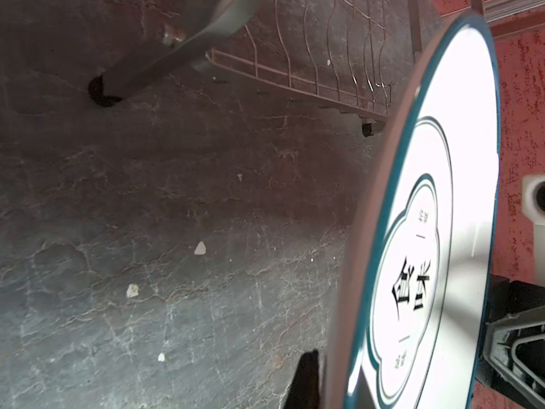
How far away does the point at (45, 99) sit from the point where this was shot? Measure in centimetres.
Close to 19.4 centimetres.
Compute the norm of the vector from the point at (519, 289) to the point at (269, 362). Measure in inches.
About 7.7 inches, straight-line.
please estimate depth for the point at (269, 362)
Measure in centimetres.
About 30.3 centimetres.
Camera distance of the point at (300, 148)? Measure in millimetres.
339 millimetres from the camera.
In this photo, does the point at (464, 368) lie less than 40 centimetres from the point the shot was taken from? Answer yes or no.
Yes
